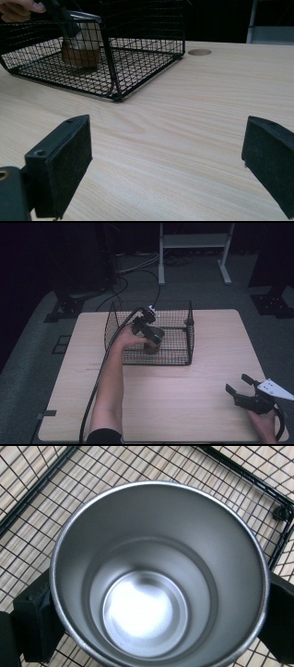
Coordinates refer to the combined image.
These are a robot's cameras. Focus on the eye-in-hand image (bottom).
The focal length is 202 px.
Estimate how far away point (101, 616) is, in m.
0.108
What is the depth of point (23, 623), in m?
0.062
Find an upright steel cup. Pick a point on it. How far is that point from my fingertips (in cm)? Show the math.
Where the fingertips would meet: pixel (154, 568), depth ~ 11.2 cm
Upright steel cup: pixel (158, 585), depth ~ 11.5 cm
Forward = object depth - fingertip depth = 11.5 - 11.2 = 0.3 cm
Right of the fingertips ~ 0.2 cm
Down from the fingertips ~ 1.0 cm
Total distance = sqrt(forward**2 + right**2 + down**2) = sqrt(0.3**2 + 0.2**2 + 1.0**2) = 1.1 cm
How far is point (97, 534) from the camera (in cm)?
8.4
